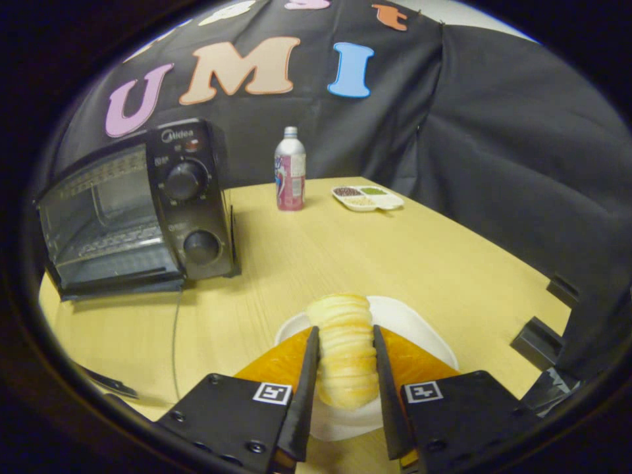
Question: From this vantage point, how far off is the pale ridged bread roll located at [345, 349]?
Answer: around 10.5 cm

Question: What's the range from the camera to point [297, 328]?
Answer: around 17.5 cm

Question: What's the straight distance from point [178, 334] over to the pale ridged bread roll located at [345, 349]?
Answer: around 18.0 cm

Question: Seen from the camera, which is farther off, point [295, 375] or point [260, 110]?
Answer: point [260, 110]

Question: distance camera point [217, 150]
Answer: around 17.5 cm

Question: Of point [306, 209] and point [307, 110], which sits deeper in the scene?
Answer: point [307, 110]

